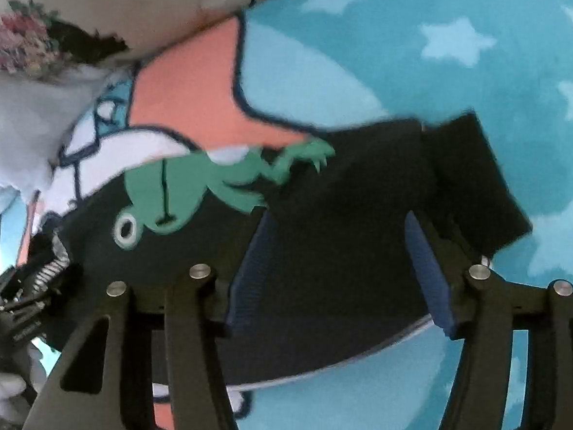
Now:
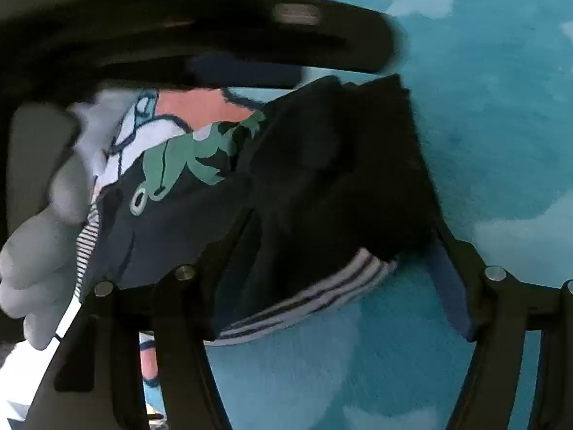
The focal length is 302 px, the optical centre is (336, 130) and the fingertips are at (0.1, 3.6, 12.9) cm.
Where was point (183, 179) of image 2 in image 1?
[205, 208]
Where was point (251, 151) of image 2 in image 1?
[321, 185]
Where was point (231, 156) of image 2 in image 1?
[281, 185]
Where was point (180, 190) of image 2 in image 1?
[201, 221]
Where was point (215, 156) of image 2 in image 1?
[256, 183]
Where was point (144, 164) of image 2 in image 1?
[128, 185]
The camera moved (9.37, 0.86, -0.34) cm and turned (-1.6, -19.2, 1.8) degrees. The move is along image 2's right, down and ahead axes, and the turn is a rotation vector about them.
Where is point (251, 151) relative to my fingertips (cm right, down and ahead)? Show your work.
Same point in image 1: (321, 185)
Lens distortion: small
Corrected for the turn = (321, 185) rotated by (1.6, 19.2, -1.8) degrees = (426, 177)
Disparity in x = 426 - 251 = 175 px
Pixels from centre = 426 - 336 = 90 px
Depth = (focal length * move right - pixels from centre * move ahead) / disparity = (302 * 9.37 - 90 * (-0.34)) / 175 = (2829.74 - (-30.6)) / 175 = 2860.34 / 175 = 16.3 cm
Right of the camera = (x - centre x) * depth / focal length = (251 - 336) * 16.3 / 302 = -4.6 cm
Down from the camera = (y - centre y) * depth / focal length = (151 - 130) * 16.3 / 302 = 1.1 cm
From the fingertips = (right, down, depth) - fingertips = (-4.6, 1.1, 16.3) - (0.1, 3.6, 12.9) = (-4.7, -2.5, 3.4) cm
Between the fingers? no
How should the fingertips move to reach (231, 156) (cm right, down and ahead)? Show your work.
Same point in image 1: (281, 185)
Lens distortion: small
Corrected for the turn = (281, 185) rotated by (1.6, 19.2, -1.8) degrees = (385, 176)
Disparity in x = 385 - 231 = 154 px
Pixels from centre = 385 - 336 = 49 px
Depth = (focal length * move right - pixels from centre * move ahead) / disparity = (302 * 9.37 - 49 * (-0.34)) / 154 = (2829.74 - (-16.66)) / 154 = 2846.4 / 154 = 18.5 cm
Right of the camera: about -6.8 cm
Down from the camera: about 1.6 cm
From the fingertips = (right, down, depth) - fingertips = (-6.8, 1.6, 18.5) - (0.1, 3.6, 12.9) = (-6.9, -2.0, 5.6) cm
Between the fingers? no
